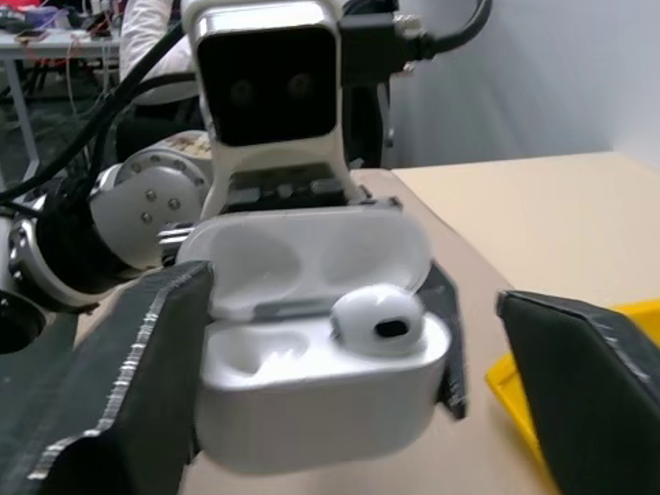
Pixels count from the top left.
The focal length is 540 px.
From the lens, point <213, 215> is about 17.9 cm away.
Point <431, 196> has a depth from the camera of 69.4 cm.
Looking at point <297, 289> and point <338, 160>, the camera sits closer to point <297, 289>.
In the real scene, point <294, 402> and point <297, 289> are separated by 4.0 cm, point to point.
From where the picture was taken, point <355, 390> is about 10.2 cm away.
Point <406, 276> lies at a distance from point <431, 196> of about 56.5 cm.
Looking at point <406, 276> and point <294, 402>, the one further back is point <406, 276>.
